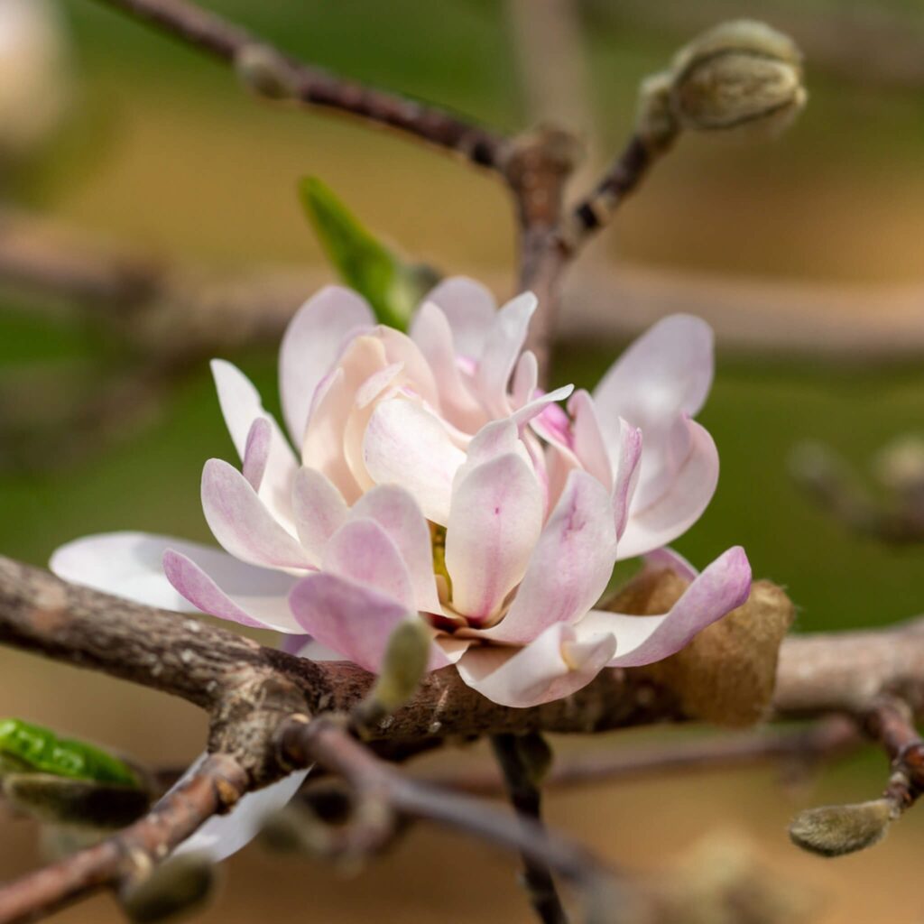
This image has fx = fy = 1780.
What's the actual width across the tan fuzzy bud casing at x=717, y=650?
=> 0.7 in, roughly.
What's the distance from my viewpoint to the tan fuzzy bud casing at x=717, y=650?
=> About 8.8 in from the camera.
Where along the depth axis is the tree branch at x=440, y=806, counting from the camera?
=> The depth is 6.7 in.
